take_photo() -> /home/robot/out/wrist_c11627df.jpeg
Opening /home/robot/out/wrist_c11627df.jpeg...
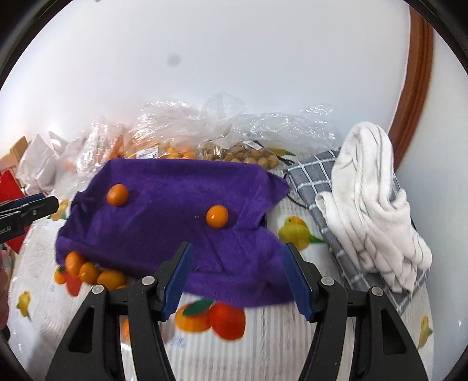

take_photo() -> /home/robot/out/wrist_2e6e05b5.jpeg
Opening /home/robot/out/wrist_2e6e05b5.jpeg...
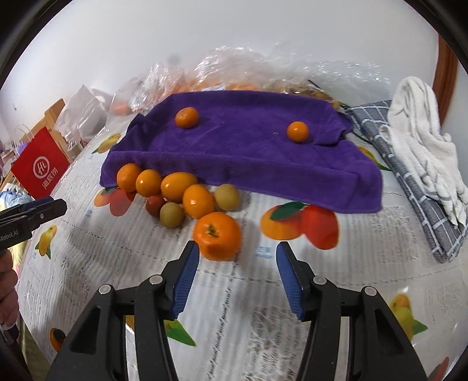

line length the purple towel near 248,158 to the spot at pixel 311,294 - 0.140 m
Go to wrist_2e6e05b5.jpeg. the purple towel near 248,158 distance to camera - 0.179 m
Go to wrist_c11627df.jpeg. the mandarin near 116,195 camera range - 0.257 m
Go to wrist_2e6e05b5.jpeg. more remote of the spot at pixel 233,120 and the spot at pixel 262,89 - the spot at pixel 262,89
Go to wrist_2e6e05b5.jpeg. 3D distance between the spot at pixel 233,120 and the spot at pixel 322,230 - 0.228 m
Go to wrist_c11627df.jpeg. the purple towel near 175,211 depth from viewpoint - 0.275 m
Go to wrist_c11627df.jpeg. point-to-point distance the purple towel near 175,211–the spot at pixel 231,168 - 0.122 m
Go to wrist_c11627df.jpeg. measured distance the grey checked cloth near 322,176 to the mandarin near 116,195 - 0.359 m
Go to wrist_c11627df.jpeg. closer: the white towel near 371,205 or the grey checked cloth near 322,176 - the white towel
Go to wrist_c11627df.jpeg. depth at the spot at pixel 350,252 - 0.205 m
